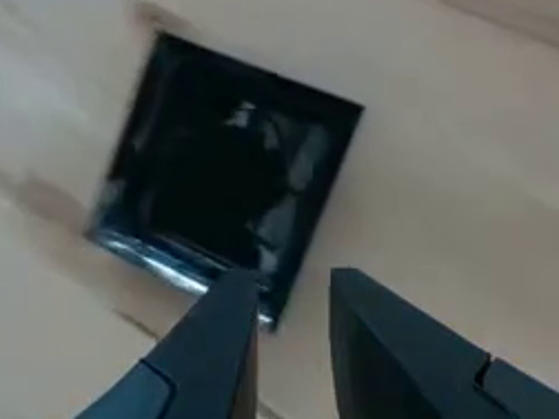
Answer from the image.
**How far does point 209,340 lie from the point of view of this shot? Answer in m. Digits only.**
0.080

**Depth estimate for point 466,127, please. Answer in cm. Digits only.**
18.4

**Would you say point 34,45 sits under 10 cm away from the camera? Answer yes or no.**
no

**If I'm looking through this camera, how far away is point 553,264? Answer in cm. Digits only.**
17.8

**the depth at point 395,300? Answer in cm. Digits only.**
9.6

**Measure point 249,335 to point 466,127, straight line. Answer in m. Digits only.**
0.117

